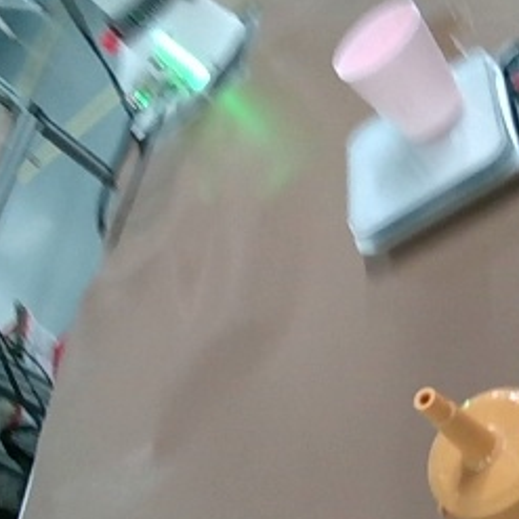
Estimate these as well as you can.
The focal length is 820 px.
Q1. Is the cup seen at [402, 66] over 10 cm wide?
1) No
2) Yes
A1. 1) No

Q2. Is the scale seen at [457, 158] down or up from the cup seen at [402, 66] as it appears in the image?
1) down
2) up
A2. 1) down

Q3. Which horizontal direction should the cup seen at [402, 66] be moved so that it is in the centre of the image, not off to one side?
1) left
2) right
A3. 1) left

